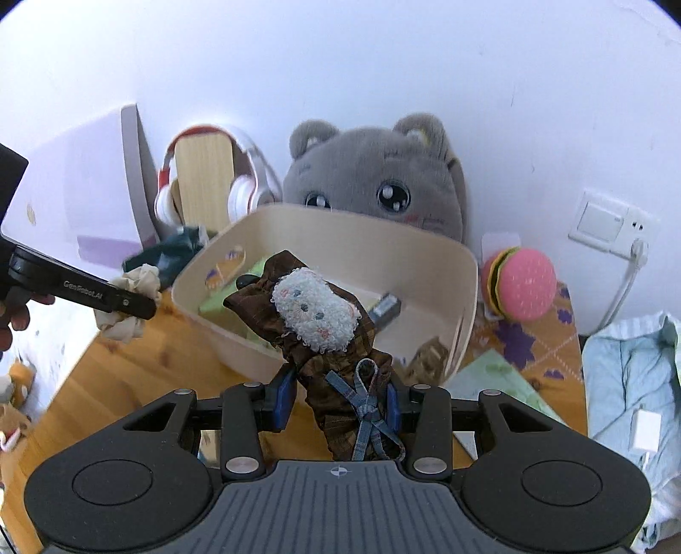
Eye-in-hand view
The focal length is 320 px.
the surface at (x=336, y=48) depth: 32 cm
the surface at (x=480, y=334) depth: 38 cm
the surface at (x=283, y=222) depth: 42 cm
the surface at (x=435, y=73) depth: 32 cm
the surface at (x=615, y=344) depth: 37 cm
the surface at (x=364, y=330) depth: 12 cm
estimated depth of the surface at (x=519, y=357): 34 cm
